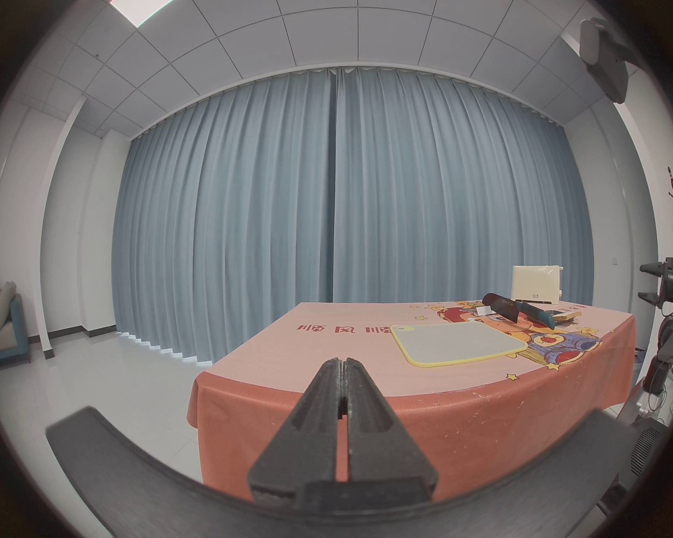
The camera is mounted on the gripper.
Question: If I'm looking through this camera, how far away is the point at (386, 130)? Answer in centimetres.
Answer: approx. 117.2 centimetres

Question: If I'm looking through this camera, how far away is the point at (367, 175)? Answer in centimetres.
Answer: approx. 117.3 centimetres

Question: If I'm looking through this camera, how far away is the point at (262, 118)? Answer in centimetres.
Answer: approx. 124.2 centimetres

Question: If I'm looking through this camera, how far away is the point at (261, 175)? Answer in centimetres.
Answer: approx. 127.2 centimetres

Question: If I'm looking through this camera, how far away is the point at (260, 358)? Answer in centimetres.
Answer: approx. 27.4 centimetres

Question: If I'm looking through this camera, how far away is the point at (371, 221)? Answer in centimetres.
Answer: approx. 119.1 centimetres

